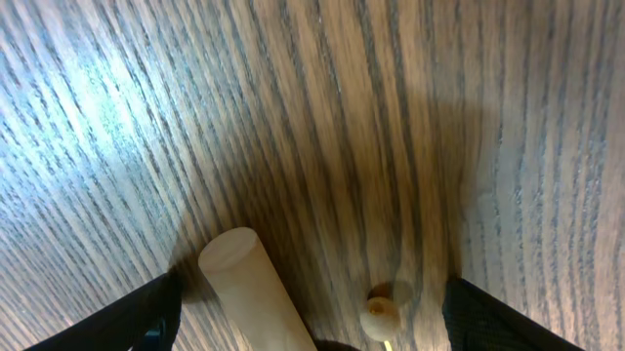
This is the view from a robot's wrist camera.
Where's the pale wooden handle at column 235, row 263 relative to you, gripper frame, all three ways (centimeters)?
1.7 cm left, then 2.2 cm up, then 1.4 cm back.

